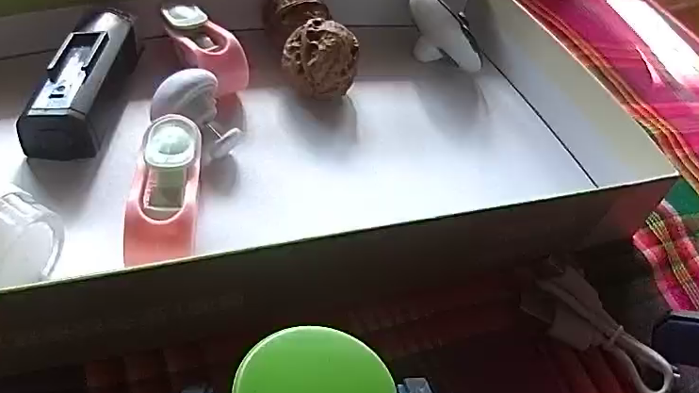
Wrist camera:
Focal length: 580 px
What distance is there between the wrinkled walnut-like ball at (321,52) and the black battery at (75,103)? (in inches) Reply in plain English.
As the crow flies, the wrinkled walnut-like ball at (321,52) to the black battery at (75,103) is 3.5 inches.

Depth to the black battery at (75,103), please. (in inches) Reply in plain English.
From where the picture was taken, the black battery at (75,103) is about 6.5 inches away.

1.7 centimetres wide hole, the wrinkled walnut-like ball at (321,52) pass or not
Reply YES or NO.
NO

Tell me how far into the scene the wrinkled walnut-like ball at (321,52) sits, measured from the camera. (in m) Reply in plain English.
From the lens, the wrinkled walnut-like ball at (321,52) is about 0.200 metres away.

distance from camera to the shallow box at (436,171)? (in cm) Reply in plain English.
The shallow box at (436,171) lies at roughly 20.5 centimetres from the camera.

